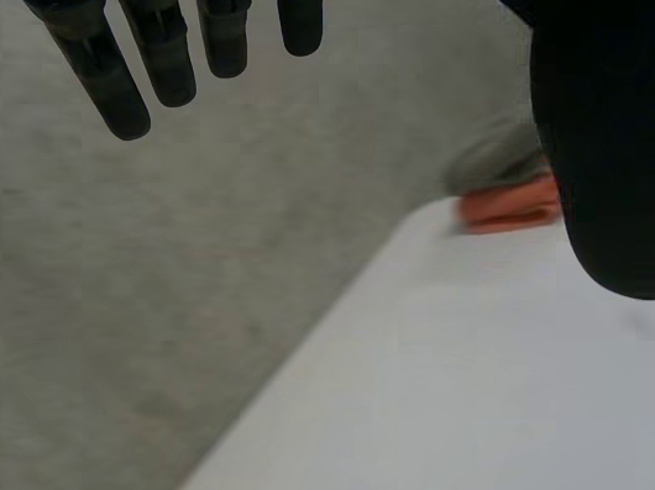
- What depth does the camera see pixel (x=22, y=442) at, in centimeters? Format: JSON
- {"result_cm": 53.9}
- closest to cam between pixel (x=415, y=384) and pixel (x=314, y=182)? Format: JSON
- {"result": "pixel (x=415, y=384)"}
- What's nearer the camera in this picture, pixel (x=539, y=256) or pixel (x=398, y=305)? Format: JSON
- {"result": "pixel (x=539, y=256)"}
